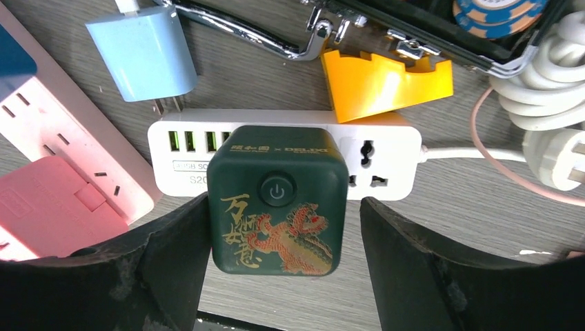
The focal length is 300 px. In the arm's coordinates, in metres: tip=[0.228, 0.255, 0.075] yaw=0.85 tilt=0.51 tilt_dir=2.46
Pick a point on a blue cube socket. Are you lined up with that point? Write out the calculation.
Blue cube socket: pixel (141, 43)
Going straight down, the gripper lands at: (287, 200)
Gap right in the image ≈ -0.075 m
Gap up in the image ≈ 0.073 m
Image right, in the arm's axes = (cos(yaw), sin(yaw)) = (cos(0.85), sin(0.85)) = (0.660, 0.751)
Image up, in the arm's axes = (-sin(yaw), cos(yaw)) = (-0.751, 0.660)
Move = gap right · image right + gap up · image up = -0.075 · (0.660, 0.751) + 0.073 · (-0.751, 0.660) = (-0.104, -0.008) m
Target = tip + move = (0.228, 0.255) + (-0.104, -0.008) = (0.124, 0.247) m
Distance to move = √((-0.104)² + (-0.008)²) = 0.104 m
Lined up (within 0.02 m)? 0.104 ≥ 0.02, so no
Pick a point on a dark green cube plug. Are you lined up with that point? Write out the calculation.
Dark green cube plug: pixel (276, 169)
Going straight down, the gripper lands at: (287, 200)
Gap right in the image ≈ -0.003 m
Gap up in the image ≈ 0.029 m
Image right, in the arm's axes = (cos(yaw), sin(yaw)) = (cos(0.85), sin(0.85)) = (0.660, 0.751)
Image up, in the arm's axes = (-sin(yaw), cos(yaw)) = (-0.751, 0.660)
Move = gap right · image right + gap up · image up = -0.003 · (0.660, 0.751) + 0.029 · (-0.751, 0.660) = (-0.024, 0.017) m
Target = tip + move = (0.228, 0.255) + (-0.024, 0.017) = (0.204, 0.272) m
Distance to move = √((-0.024)² + 0.017²) = 0.029 m
Lined up (within 0.02 m)? 0.029 ≥ 0.02, so no
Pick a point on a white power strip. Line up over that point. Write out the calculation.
White power strip: pixel (190, 134)
Going straight down, the gripper lands at: (287, 200)
Gap right in the image ≈ -0.059 m
Gap up in the image ≈ 0.024 m
Image right, in the arm's axes = (cos(yaw), sin(yaw)) = (cos(0.85), sin(0.85)) = (0.660, 0.751)
Image up, in the arm's axes = (-sin(yaw), cos(yaw)) = (-0.751, 0.660)
Move = gap right · image right + gap up · image up = -0.059 · (0.660, 0.751) + 0.024 · (-0.751, 0.660) = (-0.057, -0.028) m
Target = tip + move = (0.228, 0.255) + (-0.057, -0.028) = (0.171, 0.227) m
Distance to move = √((-0.057)² + (-0.028)²) = 0.064 m
Lined up to begin with (within 0.02 m)? 0.064 ≥ 0.02, so no
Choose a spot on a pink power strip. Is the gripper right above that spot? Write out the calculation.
Pink power strip: pixel (54, 124)
Going straight down, the gripper lands at: (287, 200)
Gap right in the image ≈ -0.136 m
Gap up in the image ≈ 0.029 m
Image right, in the arm's axes = (cos(yaw), sin(yaw)) = (cos(0.85), sin(0.85)) = (0.660, 0.751)
Image up, in the arm's axes = (-sin(yaw), cos(yaw)) = (-0.751, 0.660)
Move = gap right · image right + gap up · image up = -0.136 · (0.660, 0.751) + 0.029 · (-0.751, 0.660) = (-0.112, -0.083) m
Target = tip + move = (0.228, 0.255) + (-0.112, -0.083) = (0.116, 0.172) m
Distance to move = √((-0.112)² + (-0.083)²) = 0.139 m
Lined up (within 0.02 m)? 0.139 ≥ 0.02, so no
